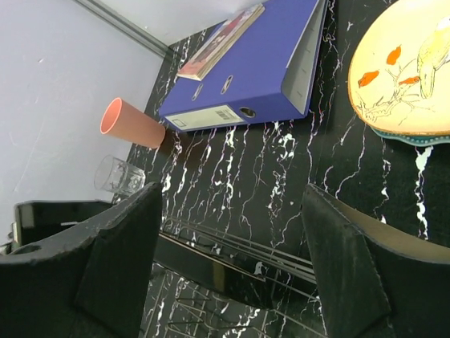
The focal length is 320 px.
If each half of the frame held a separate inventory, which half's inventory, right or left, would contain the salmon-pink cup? left
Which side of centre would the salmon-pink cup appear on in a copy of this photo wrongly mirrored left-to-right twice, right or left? left
